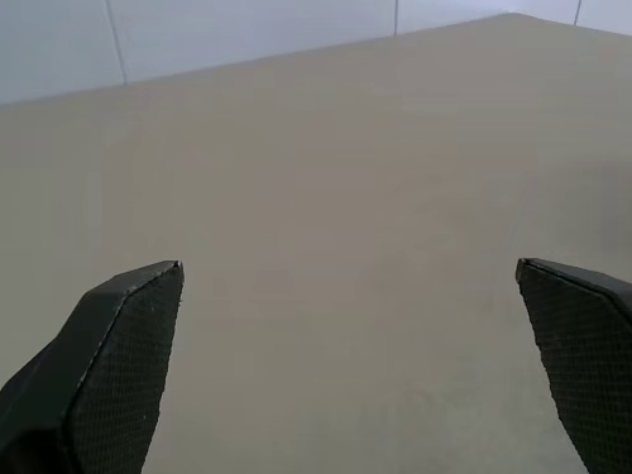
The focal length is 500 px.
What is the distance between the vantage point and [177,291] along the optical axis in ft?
0.325

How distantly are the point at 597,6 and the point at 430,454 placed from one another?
93.4 centimetres

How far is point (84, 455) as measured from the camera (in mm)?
59

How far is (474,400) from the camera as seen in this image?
193mm

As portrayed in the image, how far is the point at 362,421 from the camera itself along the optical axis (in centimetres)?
18.9

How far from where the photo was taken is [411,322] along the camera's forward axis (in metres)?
0.230

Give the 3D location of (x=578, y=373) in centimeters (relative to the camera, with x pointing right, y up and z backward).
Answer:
(4.3, -2.2, -8.3)

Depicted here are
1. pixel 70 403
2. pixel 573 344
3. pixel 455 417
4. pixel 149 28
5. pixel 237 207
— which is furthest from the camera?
pixel 149 28

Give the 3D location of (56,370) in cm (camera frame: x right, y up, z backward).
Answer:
(-3.3, -1.7, -6.1)

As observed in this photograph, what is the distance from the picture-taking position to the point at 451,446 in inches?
7.01

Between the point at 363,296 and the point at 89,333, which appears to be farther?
the point at 363,296

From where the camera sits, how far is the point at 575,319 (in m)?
0.084

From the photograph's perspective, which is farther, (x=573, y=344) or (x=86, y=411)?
(x=573, y=344)

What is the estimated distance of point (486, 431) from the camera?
18.1 cm

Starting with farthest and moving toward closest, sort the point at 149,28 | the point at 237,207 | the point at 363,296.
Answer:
the point at 149,28
the point at 237,207
the point at 363,296

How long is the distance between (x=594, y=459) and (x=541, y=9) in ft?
3.005

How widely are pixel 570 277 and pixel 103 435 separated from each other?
0.077m

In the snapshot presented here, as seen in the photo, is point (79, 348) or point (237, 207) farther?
point (237, 207)

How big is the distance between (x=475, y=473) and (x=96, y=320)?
14.7 cm

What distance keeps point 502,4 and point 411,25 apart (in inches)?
6.63

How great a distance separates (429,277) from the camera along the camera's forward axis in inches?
10.07

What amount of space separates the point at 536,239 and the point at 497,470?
0.474 ft

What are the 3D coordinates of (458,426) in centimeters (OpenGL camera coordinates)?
(5.2, -6.9, -18.4)
